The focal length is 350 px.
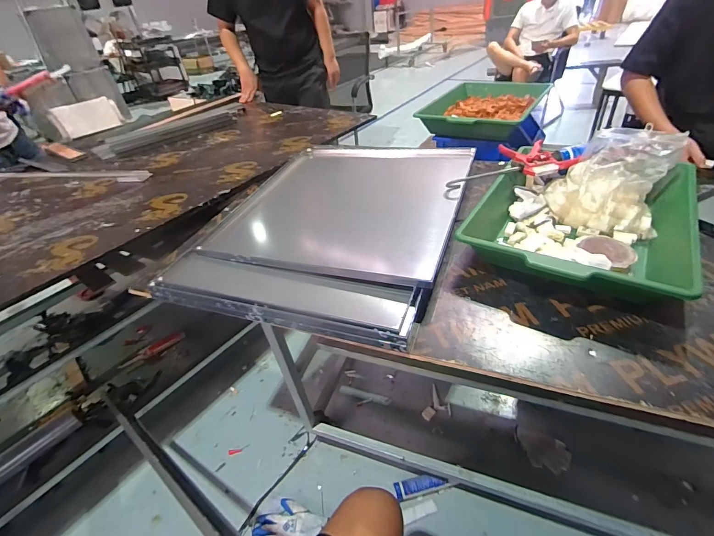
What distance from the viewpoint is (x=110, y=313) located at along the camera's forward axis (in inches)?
68.36

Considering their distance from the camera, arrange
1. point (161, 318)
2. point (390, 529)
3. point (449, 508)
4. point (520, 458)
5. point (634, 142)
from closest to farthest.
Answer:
point (390, 529) → point (634, 142) → point (449, 508) → point (520, 458) → point (161, 318)

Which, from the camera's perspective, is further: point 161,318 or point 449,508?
point 161,318

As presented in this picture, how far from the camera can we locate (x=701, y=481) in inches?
37.78

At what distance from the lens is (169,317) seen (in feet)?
5.597

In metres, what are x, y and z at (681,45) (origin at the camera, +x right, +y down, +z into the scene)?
(0.920, -0.631, 1.001)

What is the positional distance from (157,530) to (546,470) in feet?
3.853

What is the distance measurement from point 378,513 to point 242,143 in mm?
1343

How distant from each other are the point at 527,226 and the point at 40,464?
5.679 ft

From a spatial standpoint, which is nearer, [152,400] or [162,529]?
[162,529]

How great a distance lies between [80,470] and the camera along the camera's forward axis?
116.6 cm

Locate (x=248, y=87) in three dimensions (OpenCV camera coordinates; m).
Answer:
(-0.619, -1.023, 2.003)

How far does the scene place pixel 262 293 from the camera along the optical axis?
36.44 inches

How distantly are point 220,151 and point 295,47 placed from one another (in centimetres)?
101.1

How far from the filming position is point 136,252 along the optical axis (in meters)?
1.476

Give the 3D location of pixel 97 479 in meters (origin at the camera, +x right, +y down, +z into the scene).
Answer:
(-0.855, 0.699, 1.163)

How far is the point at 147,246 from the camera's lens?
149.9 centimetres

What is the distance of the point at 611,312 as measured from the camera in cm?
59.7

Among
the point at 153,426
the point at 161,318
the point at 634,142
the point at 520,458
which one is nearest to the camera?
the point at 634,142

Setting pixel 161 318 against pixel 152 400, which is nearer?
pixel 152 400

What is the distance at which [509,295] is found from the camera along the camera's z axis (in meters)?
0.678

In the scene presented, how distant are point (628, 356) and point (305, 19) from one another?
84.61 inches

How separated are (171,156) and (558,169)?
1365mm
